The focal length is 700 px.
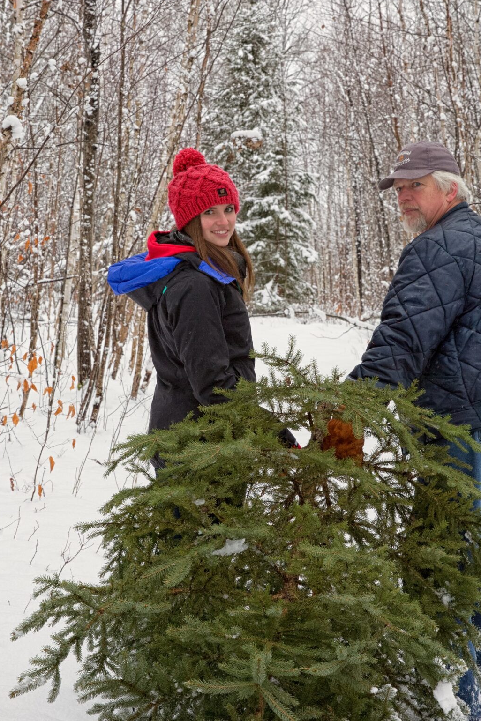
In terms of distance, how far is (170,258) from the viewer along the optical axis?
2869 mm

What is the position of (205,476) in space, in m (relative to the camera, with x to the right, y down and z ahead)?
(-0.11, 0.36, 2.23)

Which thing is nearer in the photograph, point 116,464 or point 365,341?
point 116,464

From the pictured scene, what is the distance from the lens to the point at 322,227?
40.6m

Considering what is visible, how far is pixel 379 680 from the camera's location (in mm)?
2231

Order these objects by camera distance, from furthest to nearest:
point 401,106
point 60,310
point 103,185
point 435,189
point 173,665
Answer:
point 103,185 > point 401,106 > point 60,310 > point 435,189 > point 173,665

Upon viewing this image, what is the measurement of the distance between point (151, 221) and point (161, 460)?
6.10 metres

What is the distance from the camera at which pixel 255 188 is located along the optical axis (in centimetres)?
2015

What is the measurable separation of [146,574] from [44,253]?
326 inches

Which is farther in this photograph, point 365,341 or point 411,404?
point 365,341

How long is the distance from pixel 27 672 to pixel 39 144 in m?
8.08

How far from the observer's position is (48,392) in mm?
7385

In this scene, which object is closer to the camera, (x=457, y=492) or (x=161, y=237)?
(x=457, y=492)

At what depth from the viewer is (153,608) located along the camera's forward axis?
2.08 m

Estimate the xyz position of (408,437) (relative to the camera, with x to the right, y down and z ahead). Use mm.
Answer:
(523, 236, 2212)

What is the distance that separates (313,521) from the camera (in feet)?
6.93

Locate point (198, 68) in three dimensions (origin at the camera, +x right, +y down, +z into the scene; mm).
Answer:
(-549, -3831, 8897)

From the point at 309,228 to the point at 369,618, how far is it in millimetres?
19294

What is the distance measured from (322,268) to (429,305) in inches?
1383

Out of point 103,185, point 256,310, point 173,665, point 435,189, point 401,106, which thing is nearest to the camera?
point 173,665

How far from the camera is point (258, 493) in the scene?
231cm

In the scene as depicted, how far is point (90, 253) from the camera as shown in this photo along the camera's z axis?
798cm

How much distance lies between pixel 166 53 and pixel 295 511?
9.36 m
